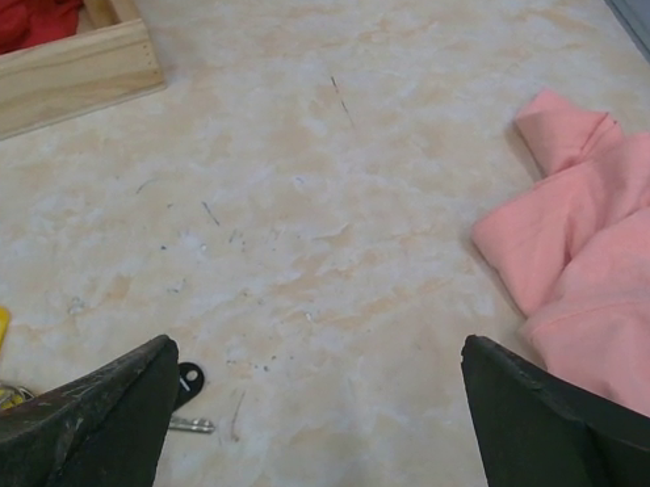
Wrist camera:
From the camera, the spot at pixel 285,179 is more distant than the spot at pixel 331,368 by 8.5 centimeters.
Of the two, the spot at pixel 508,475 and the spot at pixel 342,465, the farther is the spot at pixel 342,465.
Of the spot at pixel 238,193 and the spot at pixel 642,330, the one nearer the lens is the spot at pixel 642,330.
